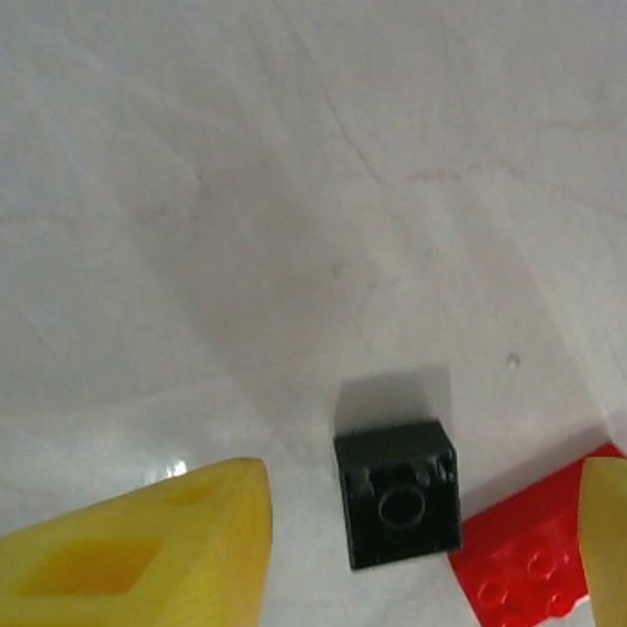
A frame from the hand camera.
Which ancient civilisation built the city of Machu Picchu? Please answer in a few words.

The Inca civilisation

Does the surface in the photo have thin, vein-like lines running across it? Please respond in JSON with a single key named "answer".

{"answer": "yes"}

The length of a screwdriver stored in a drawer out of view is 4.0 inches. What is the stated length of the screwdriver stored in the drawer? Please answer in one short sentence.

The screwdriver is stated to be 4.0 inches long.

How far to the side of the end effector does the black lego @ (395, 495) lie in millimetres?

left: 7 mm

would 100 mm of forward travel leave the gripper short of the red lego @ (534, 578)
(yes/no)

no

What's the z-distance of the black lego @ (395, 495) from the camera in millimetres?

~189 mm

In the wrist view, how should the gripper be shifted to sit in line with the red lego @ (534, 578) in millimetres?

right: 34 mm, down: 109 mm

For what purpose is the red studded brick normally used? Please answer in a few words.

Building toy structures

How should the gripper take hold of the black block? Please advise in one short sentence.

The gripper should close gently on two opposite sides of the block, taking care not to bump the red brick beside it.

